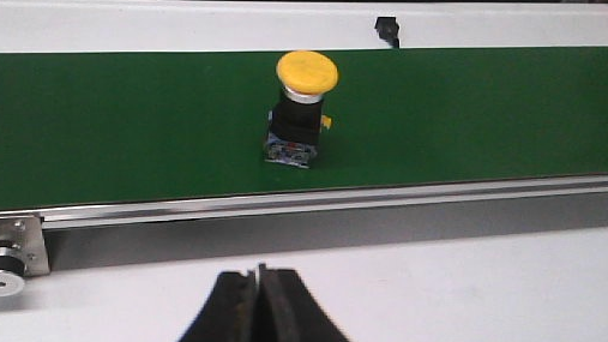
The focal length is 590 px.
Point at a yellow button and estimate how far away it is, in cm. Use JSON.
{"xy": [305, 71], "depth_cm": 35.9}
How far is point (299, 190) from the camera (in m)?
0.387
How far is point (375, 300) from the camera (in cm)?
42.0
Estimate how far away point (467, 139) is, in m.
0.436
